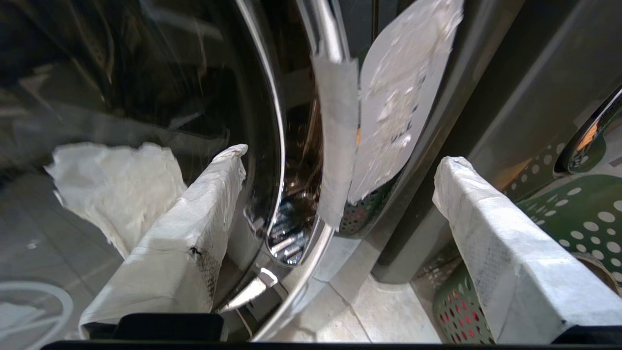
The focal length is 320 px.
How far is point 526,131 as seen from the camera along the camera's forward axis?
0.268 metres

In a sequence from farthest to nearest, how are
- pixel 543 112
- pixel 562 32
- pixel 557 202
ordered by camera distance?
pixel 557 202, pixel 543 112, pixel 562 32

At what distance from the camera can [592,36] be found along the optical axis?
185mm

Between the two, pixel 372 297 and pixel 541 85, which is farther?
pixel 372 297

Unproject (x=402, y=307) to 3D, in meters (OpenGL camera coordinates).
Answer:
(0.180, -0.254, -0.615)

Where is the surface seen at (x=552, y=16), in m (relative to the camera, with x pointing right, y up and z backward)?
(0.133, 0.089, -0.172)

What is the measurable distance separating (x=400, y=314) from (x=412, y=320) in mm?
25

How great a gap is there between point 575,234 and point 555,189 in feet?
0.314

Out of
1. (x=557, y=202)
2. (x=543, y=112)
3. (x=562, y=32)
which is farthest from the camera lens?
(x=557, y=202)

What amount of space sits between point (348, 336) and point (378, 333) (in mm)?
57

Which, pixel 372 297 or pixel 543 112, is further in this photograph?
pixel 372 297

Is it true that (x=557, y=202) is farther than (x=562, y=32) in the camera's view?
Yes

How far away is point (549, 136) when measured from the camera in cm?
28.8

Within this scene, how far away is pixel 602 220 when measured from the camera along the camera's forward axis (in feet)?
1.532

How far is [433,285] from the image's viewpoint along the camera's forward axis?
2.032 ft

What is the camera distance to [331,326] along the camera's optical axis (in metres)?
0.596

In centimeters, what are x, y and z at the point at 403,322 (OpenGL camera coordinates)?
(17.9, -27.6, -60.2)

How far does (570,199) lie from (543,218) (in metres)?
0.062

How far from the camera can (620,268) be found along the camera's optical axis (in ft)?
1.527

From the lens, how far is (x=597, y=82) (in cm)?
22.6

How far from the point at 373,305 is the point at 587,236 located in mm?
374

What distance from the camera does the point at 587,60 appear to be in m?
0.202
